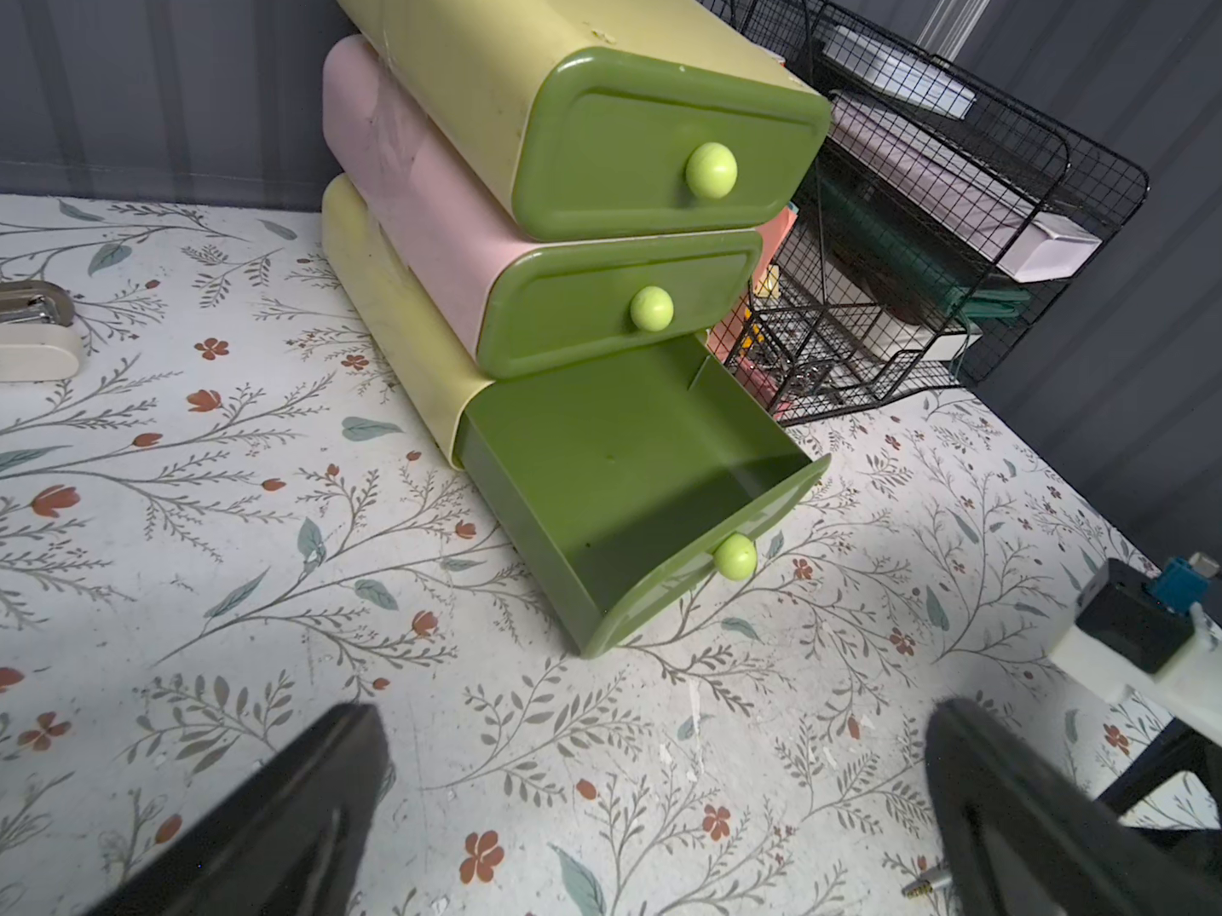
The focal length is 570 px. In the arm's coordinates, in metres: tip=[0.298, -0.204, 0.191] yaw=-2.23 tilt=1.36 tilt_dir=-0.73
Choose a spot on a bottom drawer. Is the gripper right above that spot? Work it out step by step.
Bottom drawer: at (625, 469)
Spot straight below the gripper: below the picture
Offset right in the picture ≈ 0.042 m
Offset up in the picture ≈ 0.222 m
Picture right, in the arm's axes = (cos(yaw), sin(yaw)) = (cos(-2.23), sin(-2.23)) = (-0.612, -0.790)
Picture up, in the arm's axes = (-sin(yaw), cos(yaw)) = (0.790, -0.612)
Move = offset right × picture right + offset up × picture up = 0.042 × (-0.612, -0.790) + 0.222 × (0.790, -0.612) = (0.150, -0.169) m
Target = tip + move = (0.298, -0.204) + (0.150, -0.169) = (0.448, -0.373) m
Distance to move = √(0.150² + (-0.169)²) = 0.226 m
Lined up (within 0.02 m)? 0.226 ≥ 0.02, so no
